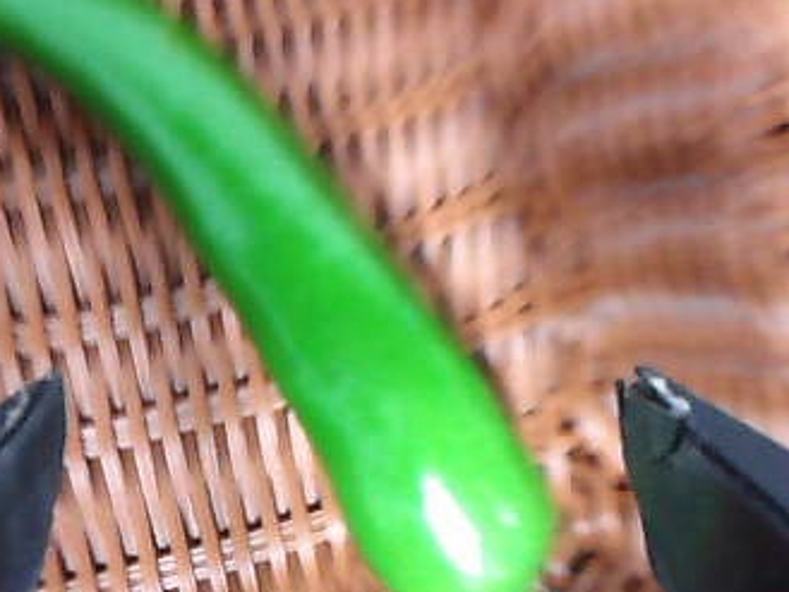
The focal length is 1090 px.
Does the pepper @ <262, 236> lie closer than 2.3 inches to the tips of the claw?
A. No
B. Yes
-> B. Yes
